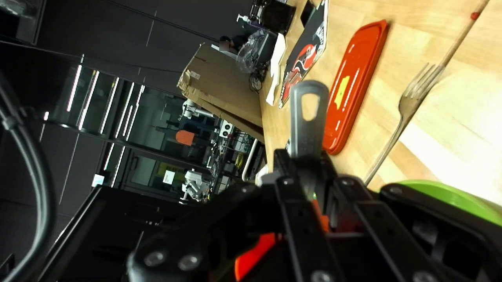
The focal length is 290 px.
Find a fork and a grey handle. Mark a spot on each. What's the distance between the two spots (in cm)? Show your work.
Fork: at (421, 85), depth: about 34.1 cm
Grey handle: at (307, 129), depth: about 14.8 cm
Offset across the image: about 18.2 cm
Depth offset = 34.1 - 14.8 = 19.3 cm
Distance = sqrt(offset across the image^2 + depth offset^2) = sqrt(18.2^2 + 19.3^2) = 26.5 cm
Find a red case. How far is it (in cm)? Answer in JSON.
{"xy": [363, 52], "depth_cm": 48.8}
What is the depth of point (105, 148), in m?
4.801
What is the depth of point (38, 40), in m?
4.298
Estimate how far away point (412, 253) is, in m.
0.077
